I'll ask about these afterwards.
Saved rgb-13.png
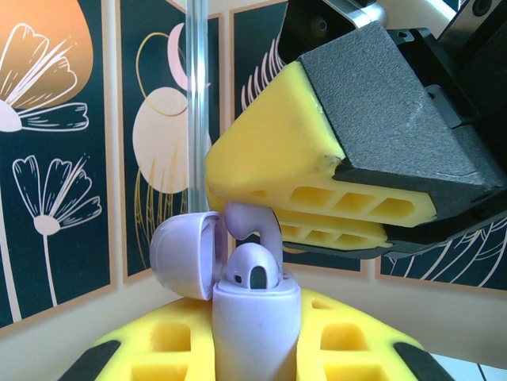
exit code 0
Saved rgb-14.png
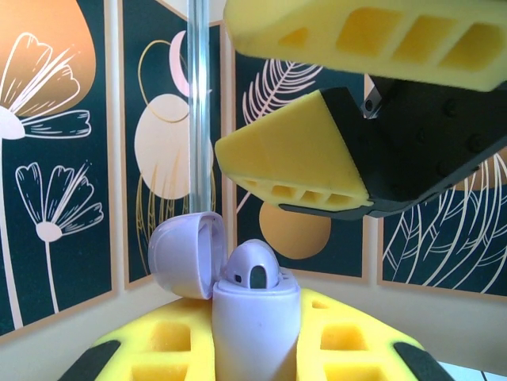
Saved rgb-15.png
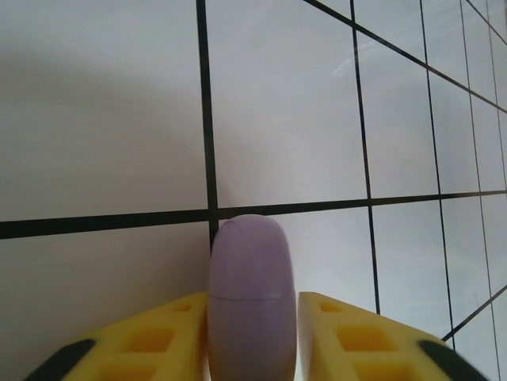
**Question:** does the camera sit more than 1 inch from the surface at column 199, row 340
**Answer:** Yes

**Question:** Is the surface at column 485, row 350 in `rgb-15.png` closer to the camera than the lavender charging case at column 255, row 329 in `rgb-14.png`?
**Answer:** No

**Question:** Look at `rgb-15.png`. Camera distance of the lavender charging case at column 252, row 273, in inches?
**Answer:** Roughly 2.8 inches

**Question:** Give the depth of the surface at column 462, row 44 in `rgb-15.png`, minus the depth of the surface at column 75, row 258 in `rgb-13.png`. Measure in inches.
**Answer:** -9.3 inches

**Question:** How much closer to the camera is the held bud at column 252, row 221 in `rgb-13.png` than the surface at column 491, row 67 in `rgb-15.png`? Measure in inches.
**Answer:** 10.7 inches

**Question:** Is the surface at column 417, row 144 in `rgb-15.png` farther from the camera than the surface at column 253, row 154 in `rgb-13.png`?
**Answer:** Yes

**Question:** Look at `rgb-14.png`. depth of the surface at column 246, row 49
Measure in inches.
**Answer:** Roughly 2.6 inches

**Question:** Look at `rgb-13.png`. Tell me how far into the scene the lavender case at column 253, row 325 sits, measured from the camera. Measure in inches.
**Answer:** Roughly 2.5 inches

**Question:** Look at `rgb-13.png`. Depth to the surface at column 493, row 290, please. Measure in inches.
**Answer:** Roughly 22.9 inches

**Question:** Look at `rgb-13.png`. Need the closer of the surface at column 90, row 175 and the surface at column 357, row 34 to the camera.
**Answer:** The surface at column 357, row 34

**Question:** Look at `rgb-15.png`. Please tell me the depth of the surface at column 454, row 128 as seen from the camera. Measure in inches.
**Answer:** Roughly 10.5 inches

